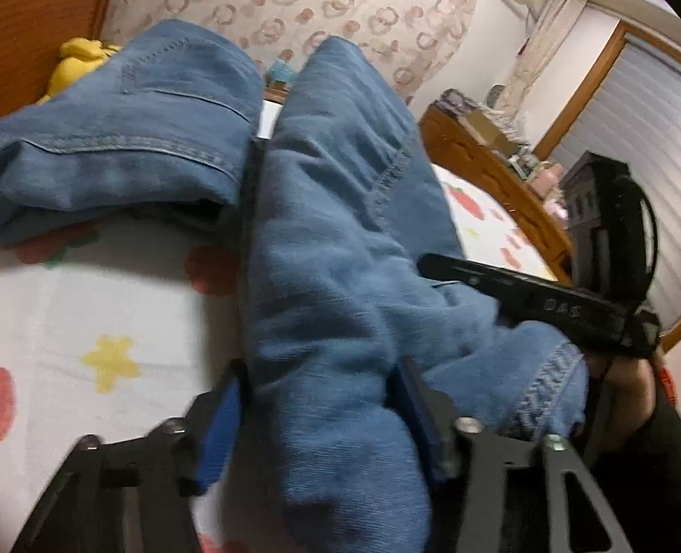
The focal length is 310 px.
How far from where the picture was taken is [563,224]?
123.6 cm

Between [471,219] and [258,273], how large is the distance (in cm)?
35.1

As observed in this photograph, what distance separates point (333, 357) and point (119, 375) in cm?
8.1

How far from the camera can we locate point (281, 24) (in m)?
1.35

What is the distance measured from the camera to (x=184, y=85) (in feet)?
0.56

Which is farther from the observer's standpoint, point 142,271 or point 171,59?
point 171,59

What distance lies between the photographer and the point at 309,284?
10.2 cm

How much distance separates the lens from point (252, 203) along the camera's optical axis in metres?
0.15

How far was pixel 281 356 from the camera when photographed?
3.75 inches

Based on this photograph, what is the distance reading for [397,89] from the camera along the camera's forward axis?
5.799ft

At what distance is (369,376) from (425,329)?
0.03 m

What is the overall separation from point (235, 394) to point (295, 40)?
197.9cm

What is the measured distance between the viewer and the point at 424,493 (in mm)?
62

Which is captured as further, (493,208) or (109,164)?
(493,208)

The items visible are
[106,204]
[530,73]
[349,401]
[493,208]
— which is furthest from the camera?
[530,73]

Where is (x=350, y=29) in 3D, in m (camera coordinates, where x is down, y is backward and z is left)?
(-1.471, -1.449, -0.087)

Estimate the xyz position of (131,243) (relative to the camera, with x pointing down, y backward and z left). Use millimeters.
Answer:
(-18, -131, 103)

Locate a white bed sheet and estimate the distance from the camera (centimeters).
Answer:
[75,315], 9.5 centimeters
